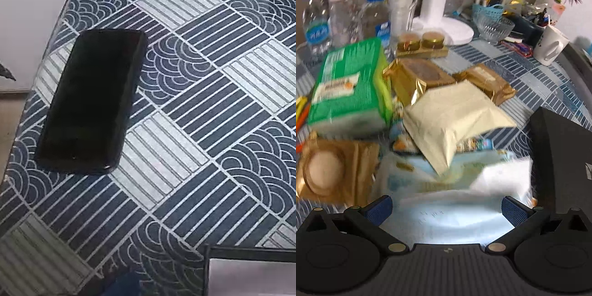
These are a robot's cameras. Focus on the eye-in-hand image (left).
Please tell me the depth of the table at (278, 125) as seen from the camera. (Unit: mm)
356
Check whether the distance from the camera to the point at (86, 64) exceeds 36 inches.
No.
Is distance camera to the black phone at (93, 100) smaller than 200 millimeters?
No.
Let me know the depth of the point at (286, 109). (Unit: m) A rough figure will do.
0.36
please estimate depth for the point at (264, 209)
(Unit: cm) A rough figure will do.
32
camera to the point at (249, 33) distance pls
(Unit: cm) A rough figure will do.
42
